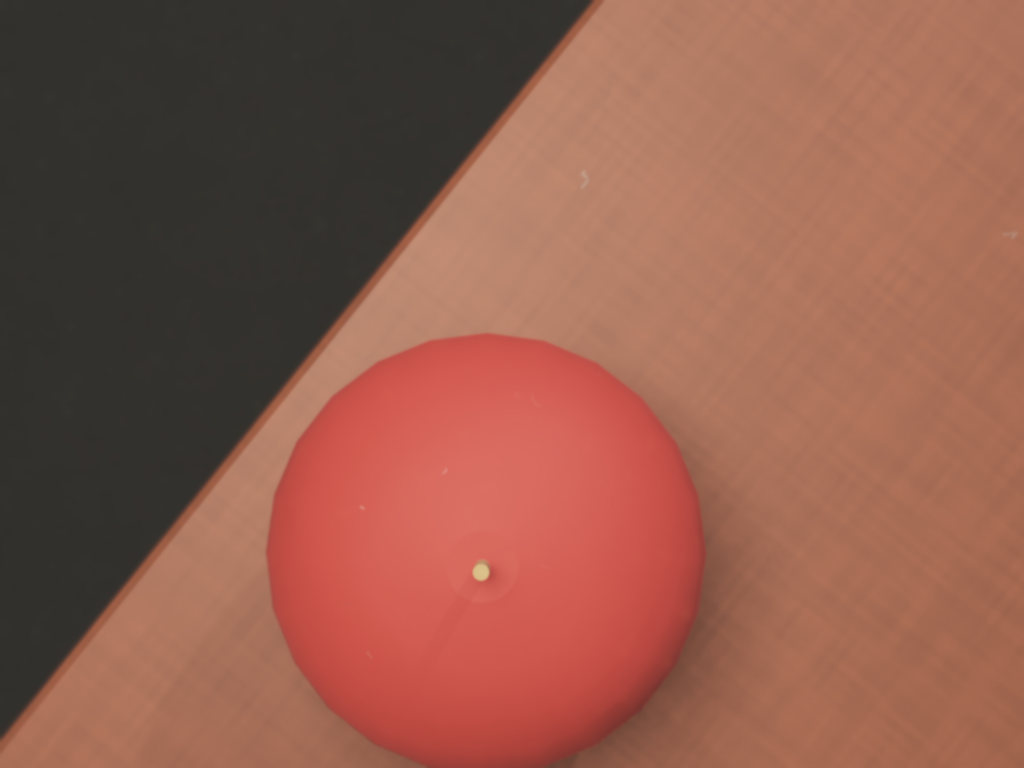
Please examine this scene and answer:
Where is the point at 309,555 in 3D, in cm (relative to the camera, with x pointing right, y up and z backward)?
(-3.4, -2.9, -25.7)

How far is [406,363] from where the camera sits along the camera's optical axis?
0.882 feet

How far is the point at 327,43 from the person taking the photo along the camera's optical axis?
115.5 cm

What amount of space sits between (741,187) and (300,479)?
4.72 inches

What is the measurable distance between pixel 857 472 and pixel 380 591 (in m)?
0.121

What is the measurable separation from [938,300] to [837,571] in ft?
0.202

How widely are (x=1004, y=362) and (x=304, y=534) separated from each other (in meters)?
0.157

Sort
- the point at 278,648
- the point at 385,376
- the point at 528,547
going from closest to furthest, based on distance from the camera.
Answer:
the point at 528,547, the point at 385,376, the point at 278,648

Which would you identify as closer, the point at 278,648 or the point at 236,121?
the point at 278,648

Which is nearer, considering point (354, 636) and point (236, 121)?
point (354, 636)

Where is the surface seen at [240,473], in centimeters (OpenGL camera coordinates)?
(-5.8, -1.9, -32.2)

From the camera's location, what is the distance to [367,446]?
0.838 feet

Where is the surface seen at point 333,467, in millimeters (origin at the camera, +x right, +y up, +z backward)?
(-30, -14, -258)

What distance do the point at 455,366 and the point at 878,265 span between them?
10.9 centimetres

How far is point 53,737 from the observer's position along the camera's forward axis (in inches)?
12.57

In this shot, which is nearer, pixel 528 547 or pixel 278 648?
pixel 528 547

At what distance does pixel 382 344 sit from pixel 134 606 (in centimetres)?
7.6

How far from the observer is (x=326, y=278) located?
1148 millimetres

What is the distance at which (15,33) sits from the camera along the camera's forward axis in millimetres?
1155

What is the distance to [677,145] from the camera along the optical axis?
0.324 metres

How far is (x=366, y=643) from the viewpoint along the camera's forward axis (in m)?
0.251

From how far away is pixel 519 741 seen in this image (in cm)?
25.7

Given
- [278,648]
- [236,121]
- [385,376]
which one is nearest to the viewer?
[385,376]
